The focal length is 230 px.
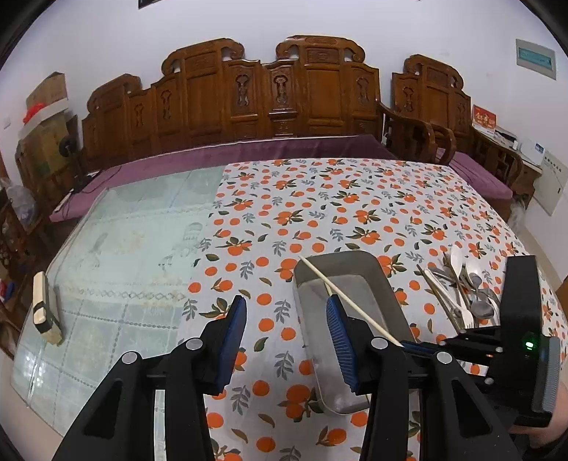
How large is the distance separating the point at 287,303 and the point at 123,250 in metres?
0.392

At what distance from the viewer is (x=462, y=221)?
0.442 meters

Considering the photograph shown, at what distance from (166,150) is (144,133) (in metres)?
0.214

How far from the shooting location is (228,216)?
0.476 m

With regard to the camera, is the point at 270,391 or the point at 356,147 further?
the point at 356,147

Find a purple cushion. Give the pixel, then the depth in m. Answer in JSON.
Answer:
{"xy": [250, 149], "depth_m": 1.084}

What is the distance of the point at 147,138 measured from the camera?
1.182 m

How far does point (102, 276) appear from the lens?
0.360m

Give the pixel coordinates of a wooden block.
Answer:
[47, 310]

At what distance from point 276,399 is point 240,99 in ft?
4.410

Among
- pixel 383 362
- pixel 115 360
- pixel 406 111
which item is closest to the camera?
pixel 383 362

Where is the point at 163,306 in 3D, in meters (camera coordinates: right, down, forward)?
(-0.195, 0.121, 0.313)

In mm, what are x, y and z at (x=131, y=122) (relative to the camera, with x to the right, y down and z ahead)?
(-1002, -731, 1119)

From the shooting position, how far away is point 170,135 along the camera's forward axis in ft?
3.895

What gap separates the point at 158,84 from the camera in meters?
1.030

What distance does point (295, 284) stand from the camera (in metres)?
0.295

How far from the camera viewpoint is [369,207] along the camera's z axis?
0.485 m

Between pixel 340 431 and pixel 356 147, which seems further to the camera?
pixel 356 147

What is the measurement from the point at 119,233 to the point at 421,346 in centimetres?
63.7
